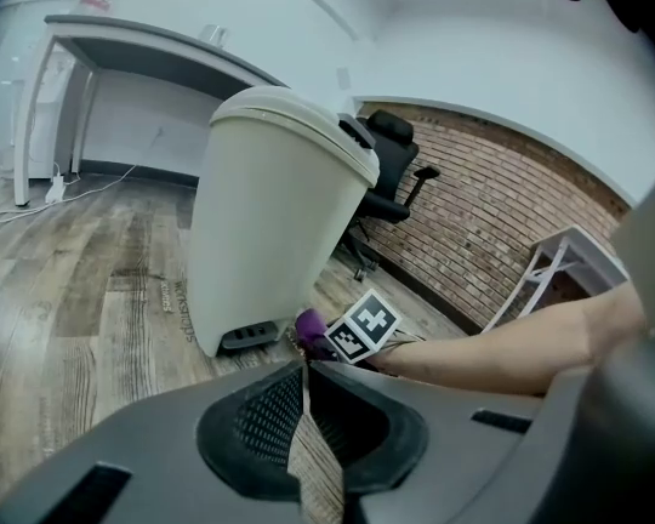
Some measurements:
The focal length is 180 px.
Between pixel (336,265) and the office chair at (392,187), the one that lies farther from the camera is the office chair at (392,187).
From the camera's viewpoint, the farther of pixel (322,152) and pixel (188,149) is pixel (188,149).
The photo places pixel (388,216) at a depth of 930 mm.
